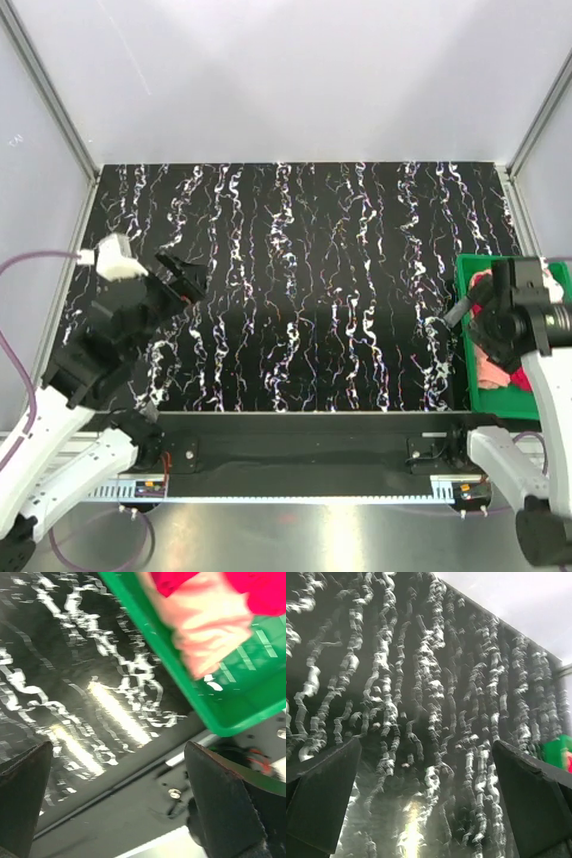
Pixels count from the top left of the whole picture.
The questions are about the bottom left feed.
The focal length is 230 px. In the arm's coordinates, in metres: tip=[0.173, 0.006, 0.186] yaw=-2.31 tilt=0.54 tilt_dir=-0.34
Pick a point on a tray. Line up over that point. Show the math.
Tray: at (261, 685)
Going straight down, the gripper lands at: (149, 682)
Gap right in the image ≈ 0.134 m
Gap up in the image ≈ 0.006 m
Image right, in the arm's axes = (cos(yaw), sin(yaw)) = (cos(-2.31), sin(-2.31)) = (-0.674, -0.739)
Image up, in the arm's axes = (-sin(yaw), cos(yaw)) = (0.739, -0.674)
Move = gap right × image right + gap up × image up = 0.134 × (-0.674, -0.739) + 0.006 × (0.739, -0.674) = (-0.086, -0.103) m
Goal = tip + move = (0.173, 0.006) + (-0.086, -0.103) = (0.087, -0.097) m
Length of the move = √((-0.086)² + (-0.103)²) = 0.134 m
Lined up already (within 0.02 m)? 0.134 ≥ 0.02, so no
